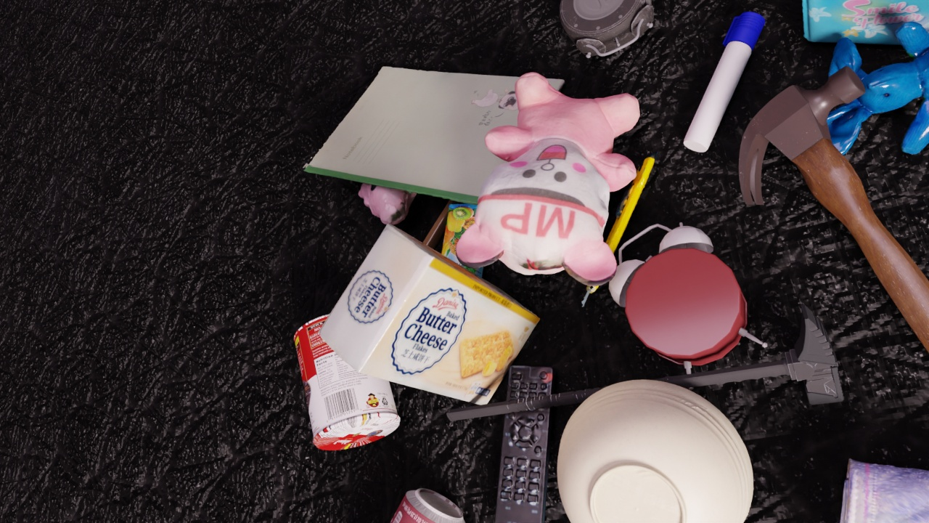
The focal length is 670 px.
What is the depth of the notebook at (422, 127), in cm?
73.8
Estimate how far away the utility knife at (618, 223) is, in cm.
61.7
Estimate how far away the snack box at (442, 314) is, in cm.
57.7
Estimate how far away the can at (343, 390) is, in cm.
68.4
